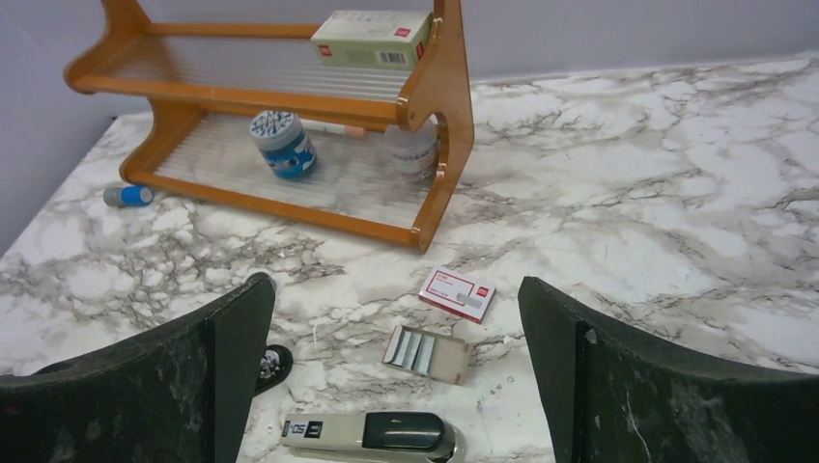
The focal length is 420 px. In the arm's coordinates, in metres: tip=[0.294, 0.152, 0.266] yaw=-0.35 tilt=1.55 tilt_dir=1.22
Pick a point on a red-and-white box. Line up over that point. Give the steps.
Red-and-white box: at (459, 293)
Spot straight below the gripper: (469, 444)
Offset right in the picture ≈ 0.004 m
Offset up in the picture ≈ 0.135 m
Picture right, in the arm's axes = (cos(yaw), sin(yaw)) = (cos(-0.35), sin(-0.35)) = (0.939, -0.343)
Picture up, in the arm's axes = (-sin(yaw), cos(yaw)) = (0.343, 0.939)
Move = offset right * picture right + offset up * picture up = 0.004 * (0.939, -0.343) + 0.135 * (0.343, 0.939) = (0.050, 0.125) m
Target = tip + move = (0.294, 0.152) + (0.050, 0.125) = (0.344, 0.277) m
Length of the move = sqrt(0.050^2 + 0.125^2) = 0.135 m
Lined up to begin with (within 0.02 m)? 0.135 >= 0.02, so no
